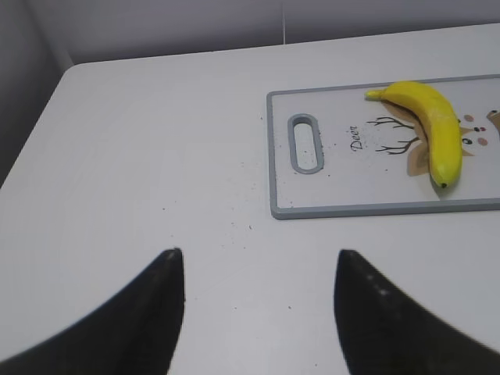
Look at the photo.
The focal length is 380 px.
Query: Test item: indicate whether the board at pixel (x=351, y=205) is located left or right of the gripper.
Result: right
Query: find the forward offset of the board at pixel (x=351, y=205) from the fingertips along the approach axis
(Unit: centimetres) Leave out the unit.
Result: 28.5
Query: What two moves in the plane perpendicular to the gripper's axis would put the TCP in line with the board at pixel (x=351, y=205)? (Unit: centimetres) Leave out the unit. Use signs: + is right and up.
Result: 10.6, -10.6
